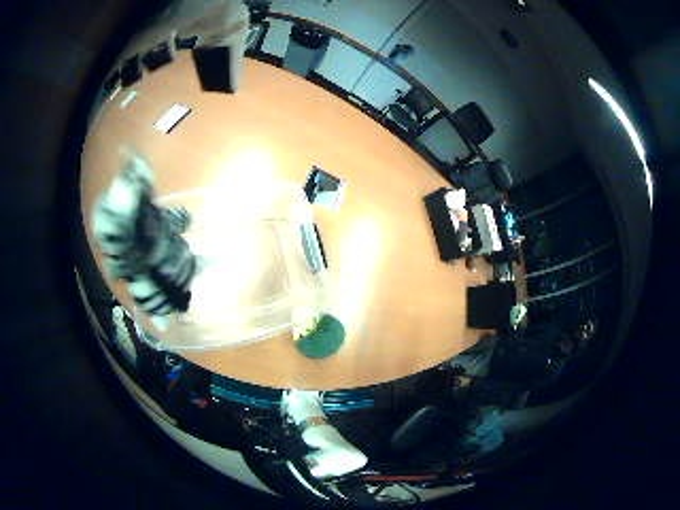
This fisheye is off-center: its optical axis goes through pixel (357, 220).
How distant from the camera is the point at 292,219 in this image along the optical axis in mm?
373

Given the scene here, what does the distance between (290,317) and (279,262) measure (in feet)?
0.567

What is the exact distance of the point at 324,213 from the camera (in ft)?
1.769

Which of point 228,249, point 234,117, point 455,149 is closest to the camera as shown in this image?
point 228,249

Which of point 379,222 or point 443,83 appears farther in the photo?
point 443,83

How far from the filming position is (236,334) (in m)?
0.193

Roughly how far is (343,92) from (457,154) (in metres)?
1.967

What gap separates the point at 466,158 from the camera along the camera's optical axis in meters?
0.984

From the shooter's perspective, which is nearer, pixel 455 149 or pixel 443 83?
pixel 455 149

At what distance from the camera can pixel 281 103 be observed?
599 mm

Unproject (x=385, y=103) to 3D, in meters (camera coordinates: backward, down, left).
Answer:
(-2.130, -1.776, -0.390)

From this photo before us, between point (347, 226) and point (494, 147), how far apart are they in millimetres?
3224

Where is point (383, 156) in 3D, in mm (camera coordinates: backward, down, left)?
(-833, -334, -126)

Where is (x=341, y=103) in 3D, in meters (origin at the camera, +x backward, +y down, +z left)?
(-0.822, -0.683, 0.117)

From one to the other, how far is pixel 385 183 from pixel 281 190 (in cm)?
53.6

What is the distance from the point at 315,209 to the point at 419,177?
71.5 centimetres

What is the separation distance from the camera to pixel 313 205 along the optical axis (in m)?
0.528

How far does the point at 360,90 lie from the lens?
2051mm

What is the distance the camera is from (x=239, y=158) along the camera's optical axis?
435 mm

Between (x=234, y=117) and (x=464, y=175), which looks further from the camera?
(x=464, y=175)

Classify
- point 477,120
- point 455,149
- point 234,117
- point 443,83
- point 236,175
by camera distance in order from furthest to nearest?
point 443,83 → point 455,149 → point 477,120 → point 234,117 → point 236,175

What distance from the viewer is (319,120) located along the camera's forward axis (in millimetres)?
683

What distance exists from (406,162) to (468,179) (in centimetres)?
134.2
